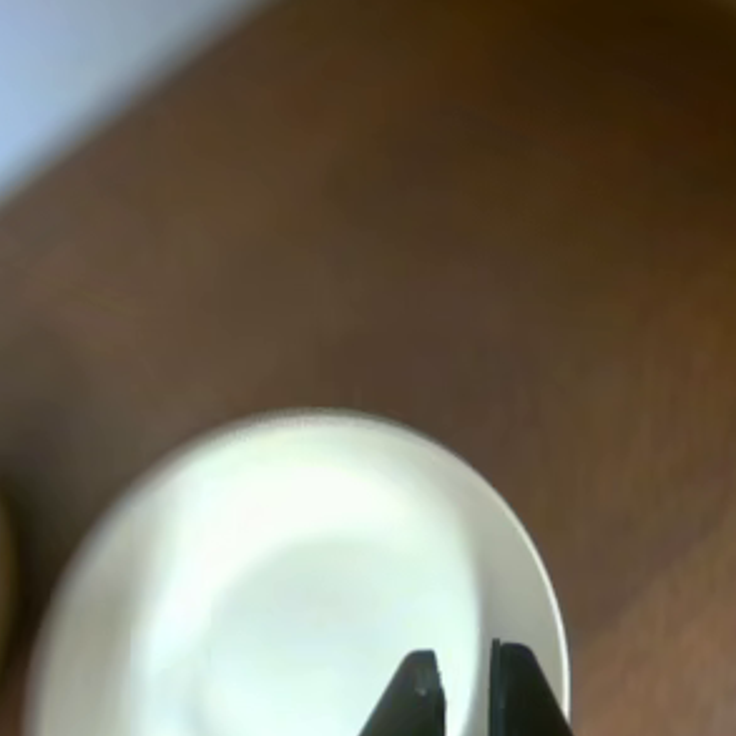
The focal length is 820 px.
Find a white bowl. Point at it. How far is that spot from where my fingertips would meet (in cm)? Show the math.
Where the fingertips would meet: at (443, 693), depth ≈ 9.5 cm
White bowl: at (315, 548), depth ≈ 35.1 cm
Ahead = object depth − fingertip depth = 35.1 − 9.5 = 25.6 cm
Right of the fingertips ≈ -5.6 cm
Down from the fingertips ≈ 3.2 cm
Straight-line distance = √(ahead² + right² + down²) = √(25.6² + (-5.6)² + 3.2²) = 26.4 cm
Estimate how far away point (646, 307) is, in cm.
36.1
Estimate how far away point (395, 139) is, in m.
0.424
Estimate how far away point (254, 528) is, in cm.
36.0
